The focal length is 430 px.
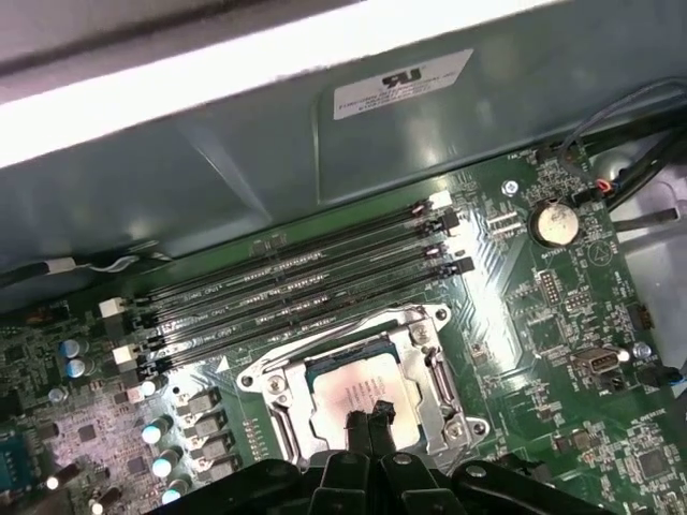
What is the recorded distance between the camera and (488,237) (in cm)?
20.5

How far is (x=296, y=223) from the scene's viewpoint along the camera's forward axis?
200 mm

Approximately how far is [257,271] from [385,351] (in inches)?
2.72

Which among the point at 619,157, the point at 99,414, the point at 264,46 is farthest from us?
the point at 619,157

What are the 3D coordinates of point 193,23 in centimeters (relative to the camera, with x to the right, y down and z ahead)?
(-1.8, -2.9, 5.1)

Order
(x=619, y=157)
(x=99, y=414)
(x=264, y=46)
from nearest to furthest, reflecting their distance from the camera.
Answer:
(x=264, y=46)
(x=99, y=414)
(x=619, y=157)

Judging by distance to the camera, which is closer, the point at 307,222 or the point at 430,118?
the point at 430,118

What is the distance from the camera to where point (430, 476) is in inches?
3.95

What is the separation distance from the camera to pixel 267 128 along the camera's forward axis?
0.308 ft

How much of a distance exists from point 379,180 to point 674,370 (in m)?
0.158

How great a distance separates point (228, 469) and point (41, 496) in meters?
0.079

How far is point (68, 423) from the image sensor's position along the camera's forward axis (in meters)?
0.190

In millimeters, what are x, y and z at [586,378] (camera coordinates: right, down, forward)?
(118, 55, 203)

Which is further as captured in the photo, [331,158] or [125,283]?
[125,283]

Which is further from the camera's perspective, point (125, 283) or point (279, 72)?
point (125, 283)

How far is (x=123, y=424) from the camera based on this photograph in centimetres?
19.1

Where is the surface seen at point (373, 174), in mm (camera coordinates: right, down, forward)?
(12, -36, 171)

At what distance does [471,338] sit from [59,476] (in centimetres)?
19.1

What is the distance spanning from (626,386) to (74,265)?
24.6 cm

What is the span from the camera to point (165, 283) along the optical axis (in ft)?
0.642

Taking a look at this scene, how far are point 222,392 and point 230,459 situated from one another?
0.030 meters

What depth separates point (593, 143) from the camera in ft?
0.744

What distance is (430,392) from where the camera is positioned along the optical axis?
0.630 ft
